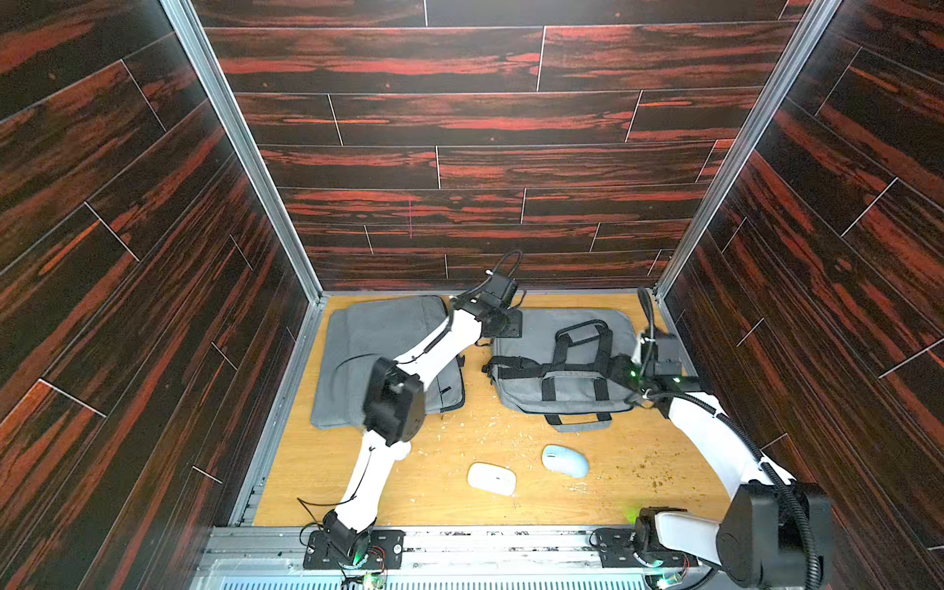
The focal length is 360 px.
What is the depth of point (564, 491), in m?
0.830
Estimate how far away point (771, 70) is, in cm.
76.2
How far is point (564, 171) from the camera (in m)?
0.905
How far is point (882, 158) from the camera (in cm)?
57.9
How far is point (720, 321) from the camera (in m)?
0.968
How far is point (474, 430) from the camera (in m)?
0.914
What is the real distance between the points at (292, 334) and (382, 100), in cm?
71.4
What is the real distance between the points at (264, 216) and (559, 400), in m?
0.931
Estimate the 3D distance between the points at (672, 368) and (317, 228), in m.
0.970
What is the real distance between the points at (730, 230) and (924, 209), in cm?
39.8
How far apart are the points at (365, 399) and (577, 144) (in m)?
0.749
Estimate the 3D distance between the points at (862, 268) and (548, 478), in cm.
69.8
